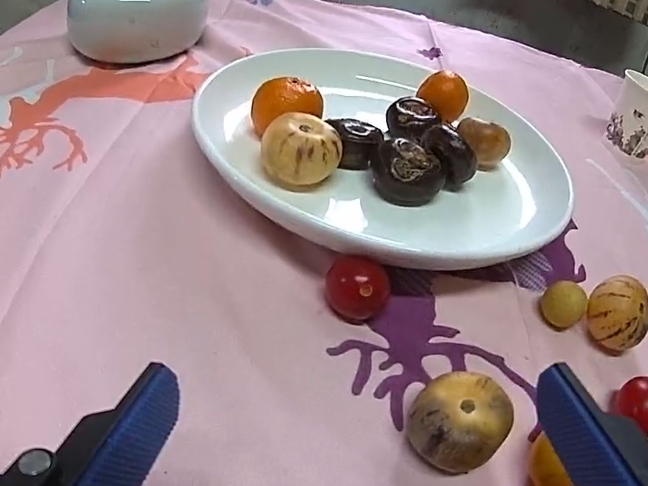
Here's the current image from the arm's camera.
Prompt: To stretch a string straight from the camera to one object, which needs the shorter string, the paper cup or the dark purple fruit located at x=408, y=176?
Response: the dark purple fruit

Prompt: Approaching the dark purple fruit located at x=408, y=176 to sweep it apart from the paper cup: come at it from the left or right, in camera terms?
Response: right

Prompt: If something were placed exactly halfway between the tan fruit located at x=302, y=148 and the dark purple fruit located at x=408, y=176, would it appear to the left of the tan fruit located at x=302, y=148?
Response: no

Prompt: Once the picture is given a quarter turn to the left, is the paper cup positioned lower or higher than the tan fruit located at x=302, y=148?
Response: higher

Prompt: Making a collage where they overlap and the real depth order is kept, which of the dark purple fruit located at x=408, y=176 or the paper cup goes behind?
Response: the paper cup

